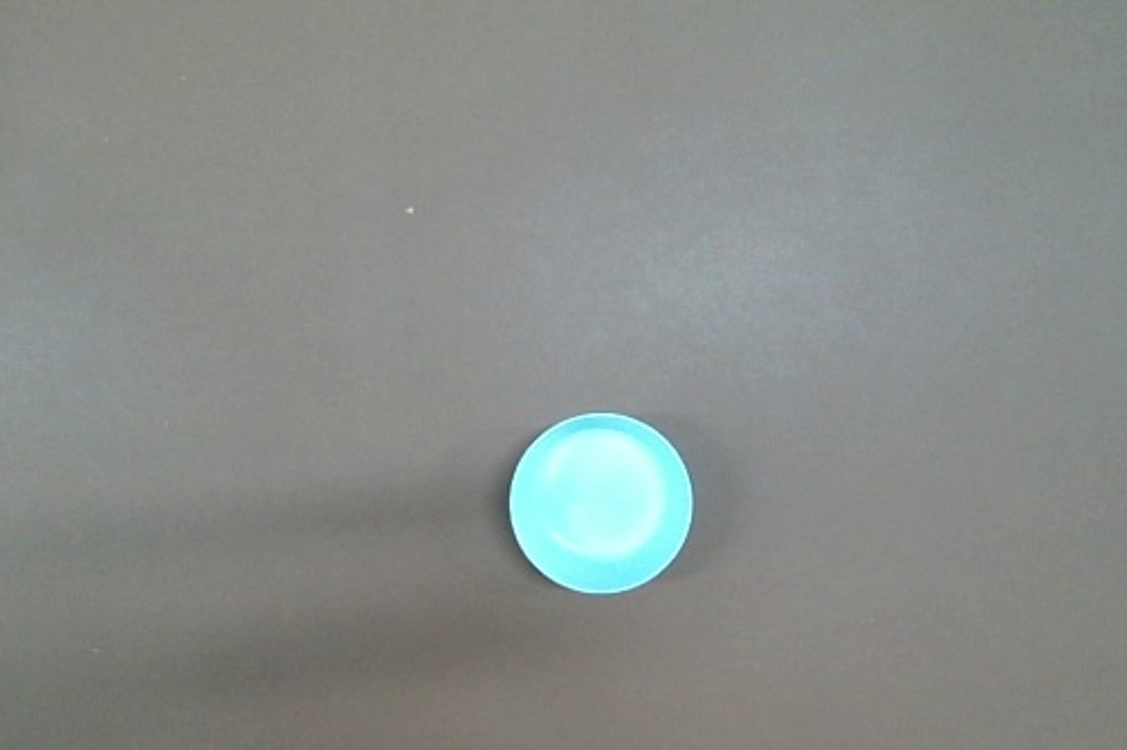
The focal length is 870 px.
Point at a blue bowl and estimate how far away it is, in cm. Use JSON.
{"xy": [600, 506], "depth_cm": 61.2}
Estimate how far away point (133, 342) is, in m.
0.606
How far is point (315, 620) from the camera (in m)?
0.636
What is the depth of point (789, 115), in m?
0.568
